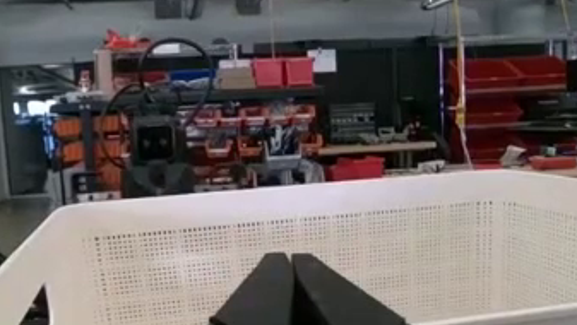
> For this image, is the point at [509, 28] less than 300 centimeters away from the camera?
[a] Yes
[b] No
[b] No
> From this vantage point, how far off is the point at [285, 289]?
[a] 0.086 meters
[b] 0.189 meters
[a] 0.086 meters
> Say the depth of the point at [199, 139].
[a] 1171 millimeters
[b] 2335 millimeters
[b] 2335 millimeters
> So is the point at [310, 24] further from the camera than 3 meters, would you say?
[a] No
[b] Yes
[b] Yes
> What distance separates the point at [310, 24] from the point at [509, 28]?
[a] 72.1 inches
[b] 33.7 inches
[a] 72.1 inches
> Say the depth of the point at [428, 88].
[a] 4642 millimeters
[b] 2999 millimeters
[a] 4642 millimeters
